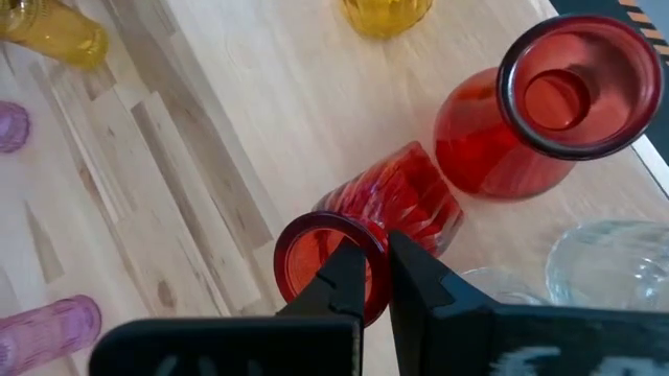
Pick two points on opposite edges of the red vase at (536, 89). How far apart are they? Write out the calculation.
Real span ≈ 3.7 cm
Endpoints: (512, 46), (575, 160)
Apparent span = √((575 - 512)² + (160 - 46)²) = 130 px
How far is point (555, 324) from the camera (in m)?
0.035
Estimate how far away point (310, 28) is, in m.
0.222
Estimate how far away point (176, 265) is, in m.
0.399
